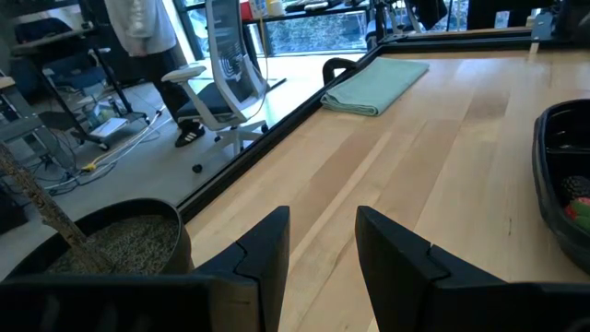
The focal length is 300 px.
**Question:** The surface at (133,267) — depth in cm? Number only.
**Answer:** 21.0

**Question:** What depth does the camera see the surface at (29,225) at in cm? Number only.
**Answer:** 204.3

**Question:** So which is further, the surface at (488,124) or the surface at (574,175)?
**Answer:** surface at (488,124)

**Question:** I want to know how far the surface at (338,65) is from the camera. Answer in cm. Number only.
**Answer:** 68.0

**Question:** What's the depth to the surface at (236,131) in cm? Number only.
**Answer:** 219.1

